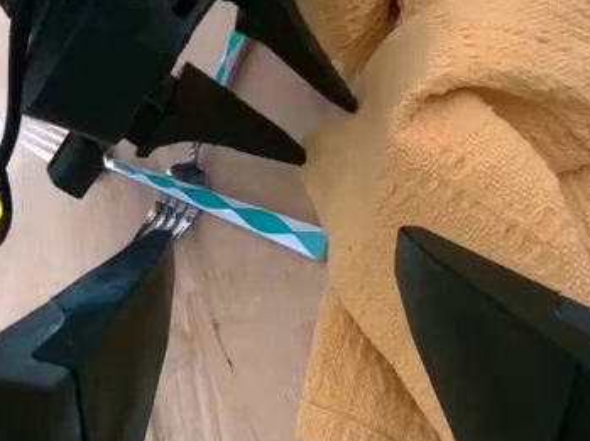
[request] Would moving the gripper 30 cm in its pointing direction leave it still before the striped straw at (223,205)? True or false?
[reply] false
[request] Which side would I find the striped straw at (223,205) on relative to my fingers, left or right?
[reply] left
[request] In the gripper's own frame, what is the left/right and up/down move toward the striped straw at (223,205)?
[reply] left 1.7 cm; down 6.5 cm
